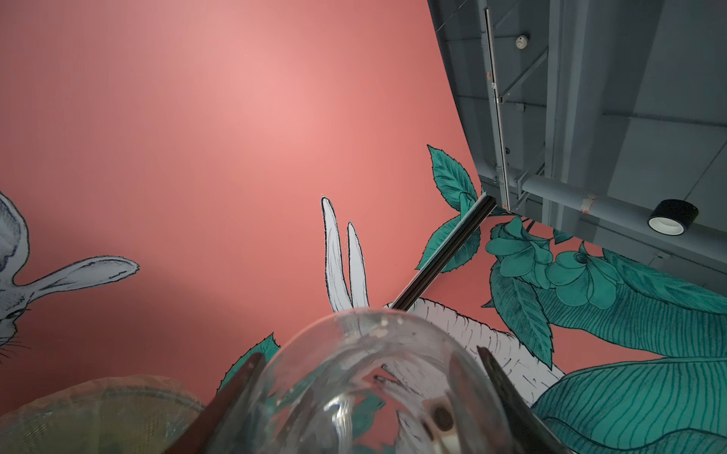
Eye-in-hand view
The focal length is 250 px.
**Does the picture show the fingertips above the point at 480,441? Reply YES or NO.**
YES

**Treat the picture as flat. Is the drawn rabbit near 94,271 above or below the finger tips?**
above

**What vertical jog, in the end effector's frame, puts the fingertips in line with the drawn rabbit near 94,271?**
0.128 metres down

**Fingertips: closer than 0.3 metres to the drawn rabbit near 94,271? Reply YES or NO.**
NO

